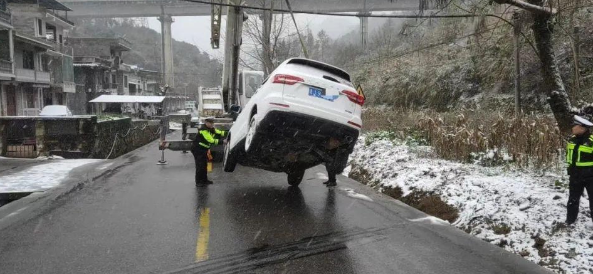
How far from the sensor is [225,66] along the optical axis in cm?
1549

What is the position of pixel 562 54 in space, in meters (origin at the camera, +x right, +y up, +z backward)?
(9.33, 2.90, -15.76)

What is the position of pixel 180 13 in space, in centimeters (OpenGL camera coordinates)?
(-1602, 1704, -6383)

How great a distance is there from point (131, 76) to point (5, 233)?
66144 mm

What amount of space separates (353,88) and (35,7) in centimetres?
3992

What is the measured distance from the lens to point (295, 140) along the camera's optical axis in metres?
7.82

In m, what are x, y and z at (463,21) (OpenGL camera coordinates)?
(8.52, 5.91, -23.10)

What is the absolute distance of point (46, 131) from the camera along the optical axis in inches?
596

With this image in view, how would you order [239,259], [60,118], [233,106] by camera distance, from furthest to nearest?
[60,118] → [233,106] → [239,259]

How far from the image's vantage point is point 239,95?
55.9 feet

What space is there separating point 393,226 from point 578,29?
317 inches

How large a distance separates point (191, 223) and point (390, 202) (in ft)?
12.4

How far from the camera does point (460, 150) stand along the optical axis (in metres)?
9.77

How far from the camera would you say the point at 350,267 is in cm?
483

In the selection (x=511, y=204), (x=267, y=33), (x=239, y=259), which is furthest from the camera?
(x=267, y=33)

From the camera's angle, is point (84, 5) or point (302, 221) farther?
point (84, 5)

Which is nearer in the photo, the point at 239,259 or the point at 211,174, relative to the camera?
the point at 239,259

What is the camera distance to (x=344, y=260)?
5.06 m

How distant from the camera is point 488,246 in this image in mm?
5752

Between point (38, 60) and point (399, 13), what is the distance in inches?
1810

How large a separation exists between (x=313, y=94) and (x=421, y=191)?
2.97 meters

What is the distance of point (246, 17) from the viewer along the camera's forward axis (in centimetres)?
1572

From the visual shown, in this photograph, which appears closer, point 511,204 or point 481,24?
point 511,204
